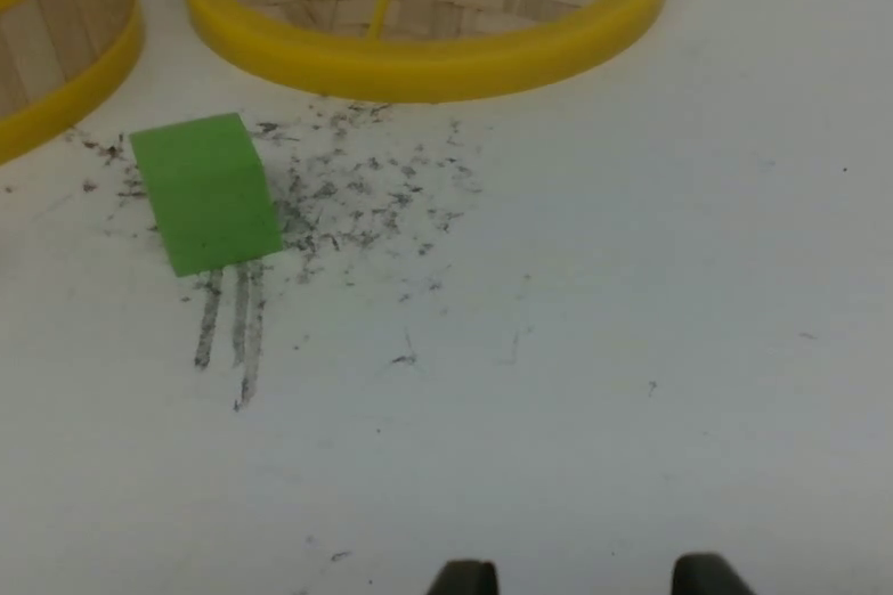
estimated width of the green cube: 0.03 m
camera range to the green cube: 0.32 m
